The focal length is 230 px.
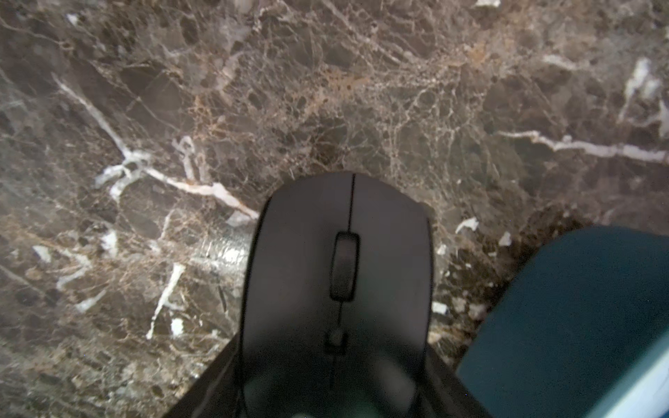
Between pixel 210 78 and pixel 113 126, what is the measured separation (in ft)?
0.177

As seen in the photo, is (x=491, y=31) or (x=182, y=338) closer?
(x=491, y=31)

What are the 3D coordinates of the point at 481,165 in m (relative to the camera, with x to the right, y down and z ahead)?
(0.081, -0.021, 0.122)

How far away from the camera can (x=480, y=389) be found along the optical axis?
12.1 cm

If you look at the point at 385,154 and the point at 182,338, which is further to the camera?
the point at 182,338

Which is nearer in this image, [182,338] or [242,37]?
[242,37]

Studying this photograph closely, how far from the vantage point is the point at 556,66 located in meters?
0.111

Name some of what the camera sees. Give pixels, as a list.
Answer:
- black mouse (340, 276)

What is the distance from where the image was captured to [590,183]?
125mm

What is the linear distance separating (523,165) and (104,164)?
218mm

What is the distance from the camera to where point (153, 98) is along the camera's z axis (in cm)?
11.3

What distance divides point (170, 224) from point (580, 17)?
22.1 centimetres

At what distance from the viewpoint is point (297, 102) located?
11.4 centimetres

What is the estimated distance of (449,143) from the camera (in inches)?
4.71

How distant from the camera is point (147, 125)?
11.6 centimetres

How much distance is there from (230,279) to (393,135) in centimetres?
11.7

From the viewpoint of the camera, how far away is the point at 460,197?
0.127m

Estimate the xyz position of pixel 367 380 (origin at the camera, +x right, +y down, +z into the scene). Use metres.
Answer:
(0.011, 0.045, 0.065)
